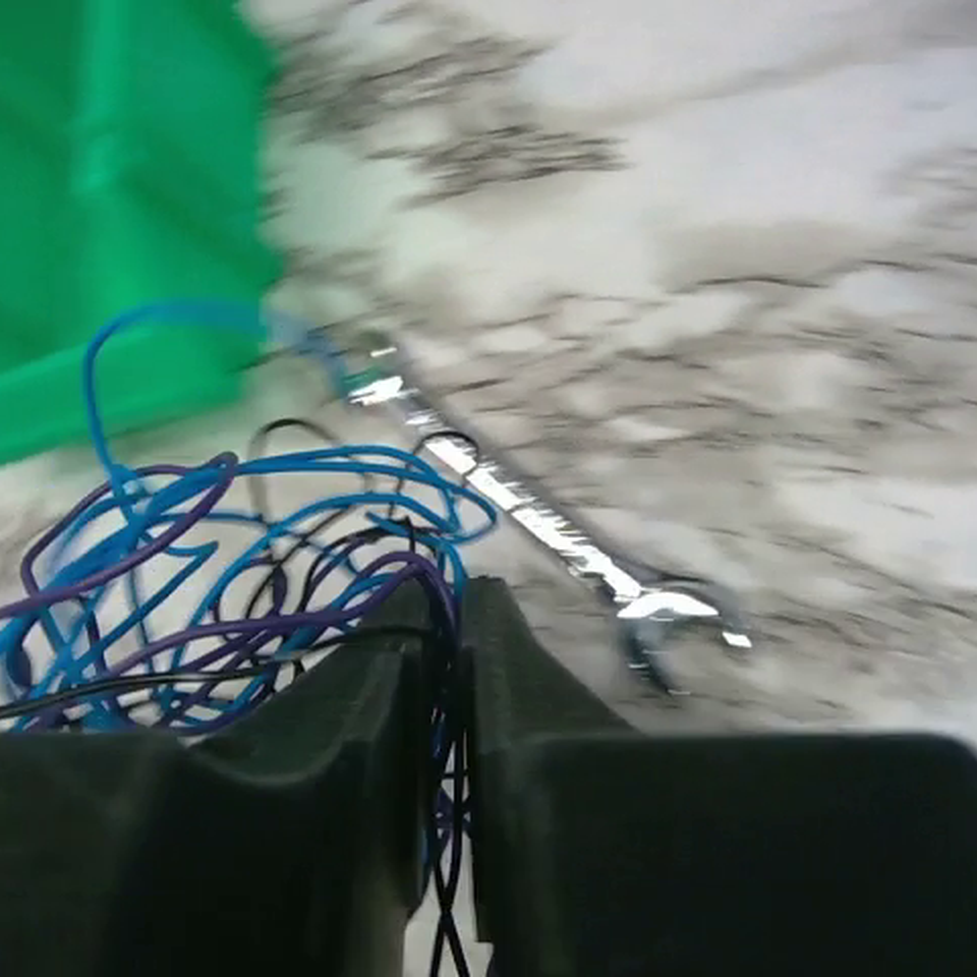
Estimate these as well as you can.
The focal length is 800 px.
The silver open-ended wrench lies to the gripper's right.
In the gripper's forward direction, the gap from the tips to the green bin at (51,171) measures 23 centimeters.
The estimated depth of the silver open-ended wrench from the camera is 20 centimeters.
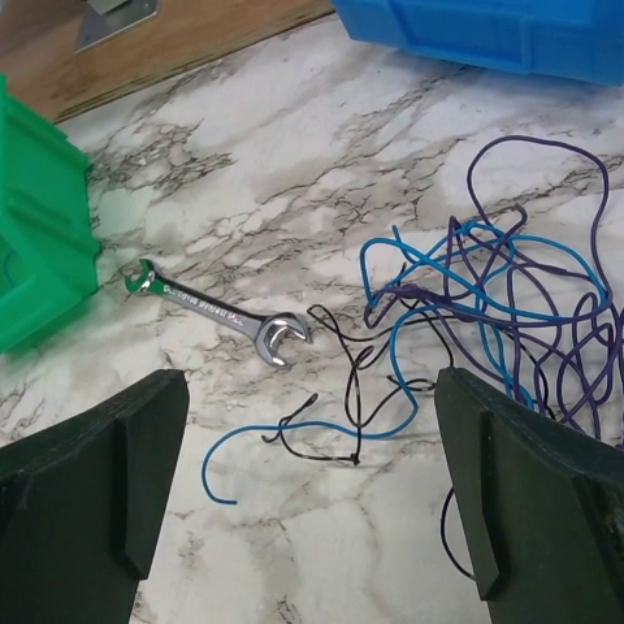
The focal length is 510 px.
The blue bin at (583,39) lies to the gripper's right.
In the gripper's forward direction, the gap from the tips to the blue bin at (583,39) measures 13 centimeters.
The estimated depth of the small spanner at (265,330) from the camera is 27 centimeters.
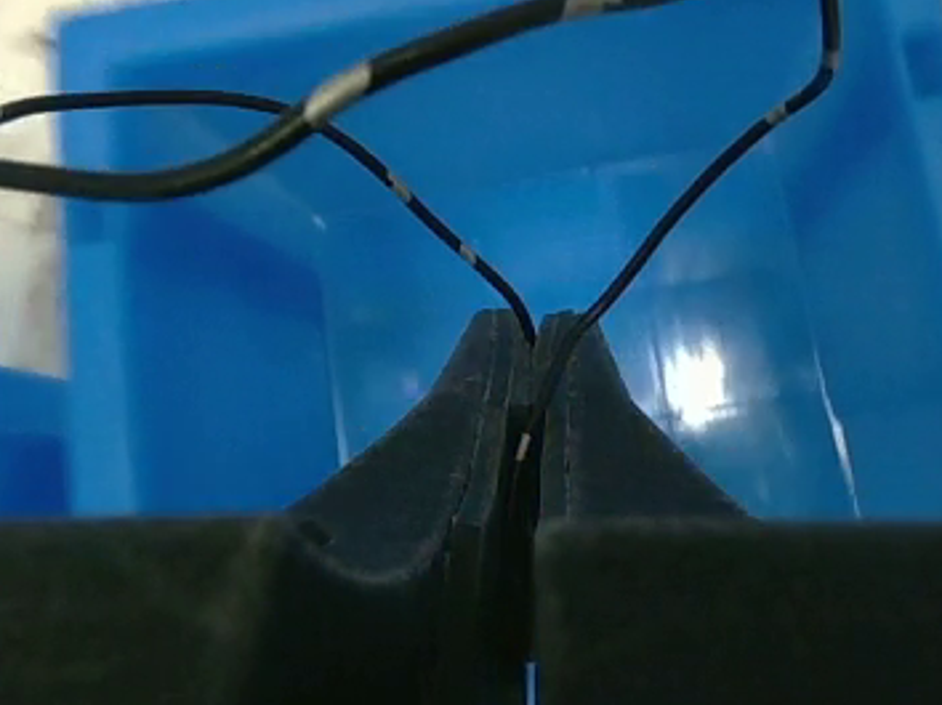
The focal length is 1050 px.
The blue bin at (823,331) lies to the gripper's right.
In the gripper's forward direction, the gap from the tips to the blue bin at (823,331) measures 6 centimeters.
